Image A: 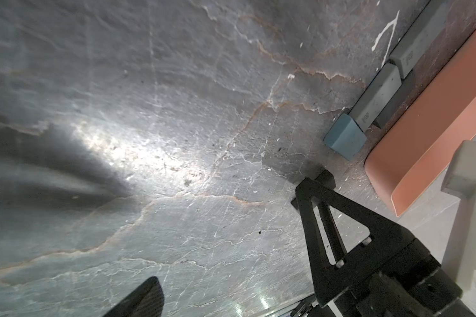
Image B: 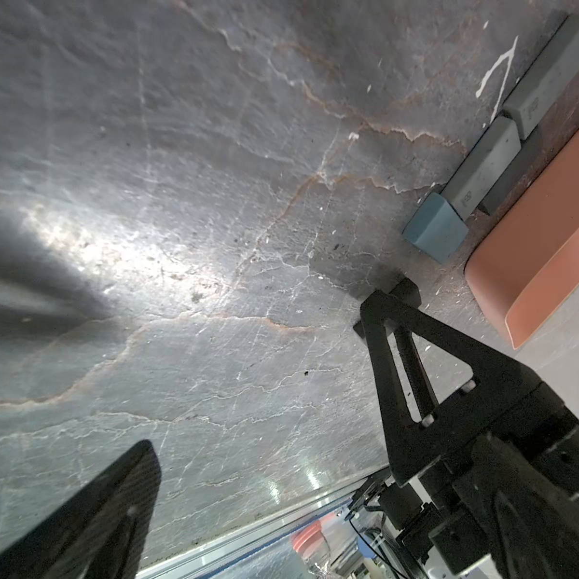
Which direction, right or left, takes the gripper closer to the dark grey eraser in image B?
Right
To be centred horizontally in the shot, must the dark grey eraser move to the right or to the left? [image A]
Left
